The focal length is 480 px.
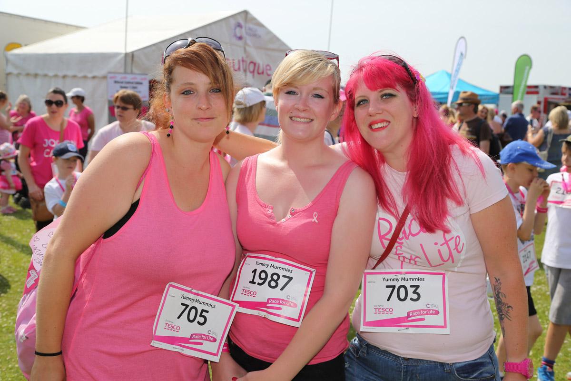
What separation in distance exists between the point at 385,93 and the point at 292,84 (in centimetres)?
39

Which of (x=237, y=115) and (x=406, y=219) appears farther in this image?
(x=237, y=115)

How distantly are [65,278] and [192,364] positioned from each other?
603 millimetres

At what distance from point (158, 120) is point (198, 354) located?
0.97m

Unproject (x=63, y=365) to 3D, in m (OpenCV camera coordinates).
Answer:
(-0.84, 0.66, 1.81)

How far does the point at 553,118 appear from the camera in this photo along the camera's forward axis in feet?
27.0

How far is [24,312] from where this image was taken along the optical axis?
2020 millimetres

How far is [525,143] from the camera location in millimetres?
3707

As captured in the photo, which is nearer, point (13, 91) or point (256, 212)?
point (256, 212)

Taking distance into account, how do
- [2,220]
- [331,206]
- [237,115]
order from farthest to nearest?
1. [2,220]
2. [237,115]
3. [331,206]

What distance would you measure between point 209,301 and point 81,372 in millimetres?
528

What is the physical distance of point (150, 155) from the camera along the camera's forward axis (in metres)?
1.82

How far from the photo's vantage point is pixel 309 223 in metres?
1.87

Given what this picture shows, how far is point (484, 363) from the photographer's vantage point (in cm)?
192

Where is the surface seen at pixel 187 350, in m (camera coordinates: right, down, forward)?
(-0.38, 0.62, 1.87)

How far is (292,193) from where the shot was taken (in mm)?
1963

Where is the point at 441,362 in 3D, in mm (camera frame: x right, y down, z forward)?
(619, 681, 1896)

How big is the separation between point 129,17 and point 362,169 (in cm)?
1408

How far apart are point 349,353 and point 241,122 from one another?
10.7 ft

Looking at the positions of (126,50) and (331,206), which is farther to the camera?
(126,50)

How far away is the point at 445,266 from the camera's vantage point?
193 cm

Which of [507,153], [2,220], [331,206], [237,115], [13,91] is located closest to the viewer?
[331,206]

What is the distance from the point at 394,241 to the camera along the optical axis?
6.41ft
